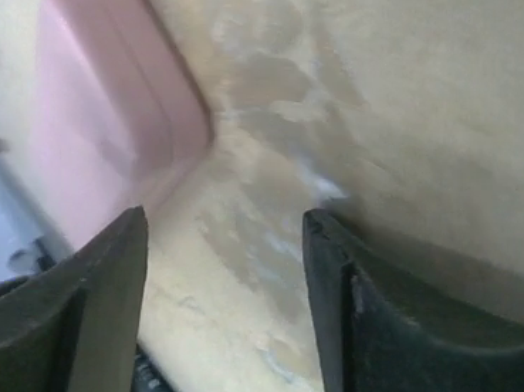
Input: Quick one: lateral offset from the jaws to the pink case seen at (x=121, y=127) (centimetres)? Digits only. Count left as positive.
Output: 3.0
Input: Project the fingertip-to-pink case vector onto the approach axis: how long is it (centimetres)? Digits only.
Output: 2.5
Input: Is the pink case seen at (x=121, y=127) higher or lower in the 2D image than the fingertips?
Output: higher
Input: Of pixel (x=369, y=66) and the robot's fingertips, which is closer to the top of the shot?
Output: pixel (x=369, y=66)
